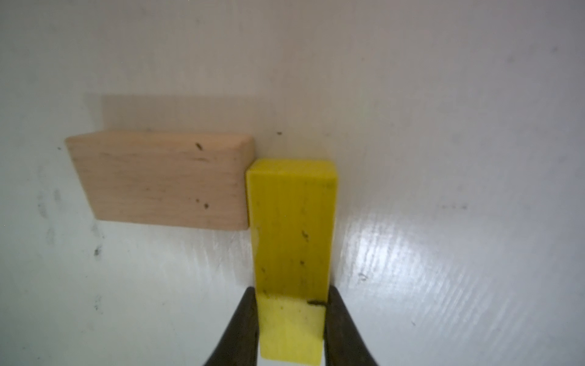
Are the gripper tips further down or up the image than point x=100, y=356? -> up
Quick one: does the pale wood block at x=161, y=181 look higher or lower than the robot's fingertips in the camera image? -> higher
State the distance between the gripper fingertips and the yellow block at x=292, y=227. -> 1.8 in
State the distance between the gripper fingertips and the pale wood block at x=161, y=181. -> 2.8 in
